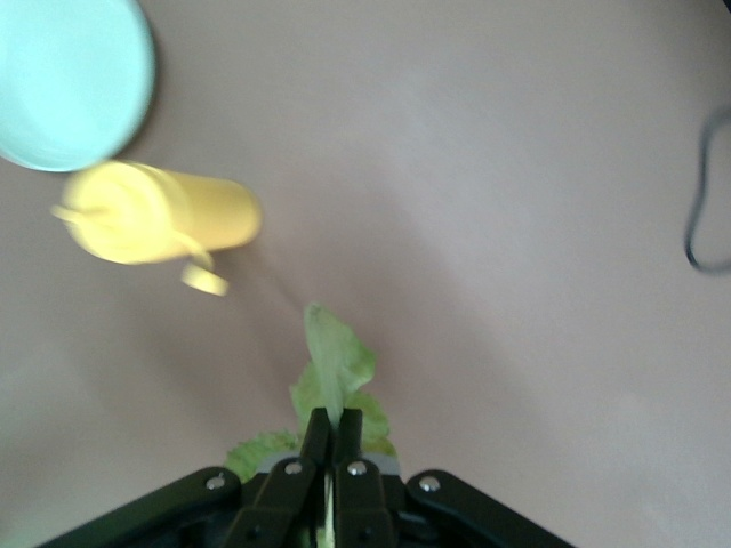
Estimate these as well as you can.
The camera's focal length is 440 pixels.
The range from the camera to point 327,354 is 0.15m.
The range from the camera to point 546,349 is 0.41m.
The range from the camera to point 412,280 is 0.41m.
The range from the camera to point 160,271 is 0.45m.
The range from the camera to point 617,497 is 0.41m.
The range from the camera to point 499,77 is 0.38m.
